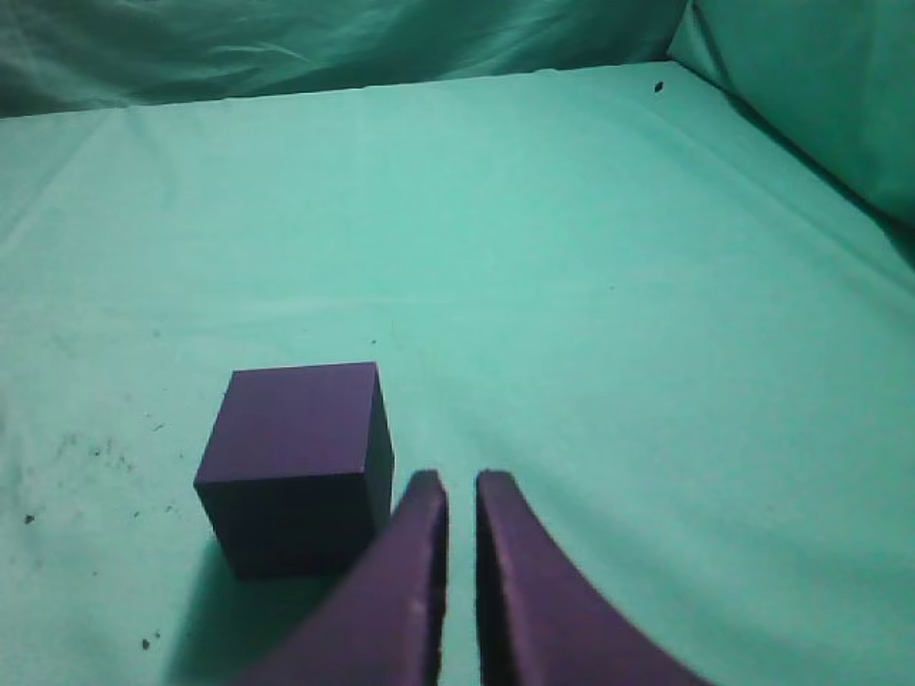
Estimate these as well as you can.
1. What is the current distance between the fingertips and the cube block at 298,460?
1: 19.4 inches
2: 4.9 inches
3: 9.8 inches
2
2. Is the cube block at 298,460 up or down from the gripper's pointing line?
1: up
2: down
2
